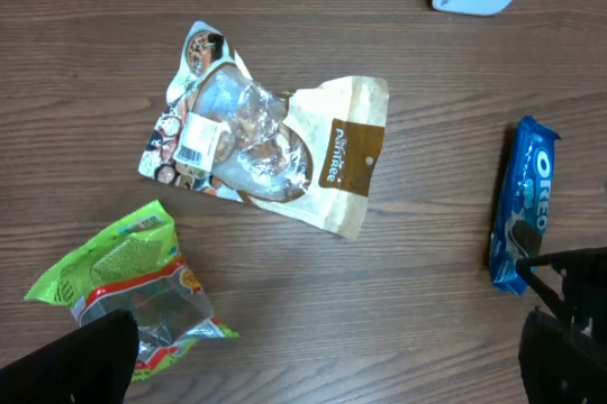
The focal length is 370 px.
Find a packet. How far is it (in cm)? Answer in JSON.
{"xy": [273, 150], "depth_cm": 35.4}
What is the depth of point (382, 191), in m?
0.399
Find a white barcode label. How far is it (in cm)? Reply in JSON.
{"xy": [204, 129], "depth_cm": 33.9}
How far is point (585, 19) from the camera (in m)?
0.447
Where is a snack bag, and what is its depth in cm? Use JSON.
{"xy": [126, 273], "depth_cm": 30.8}
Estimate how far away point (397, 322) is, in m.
0.395
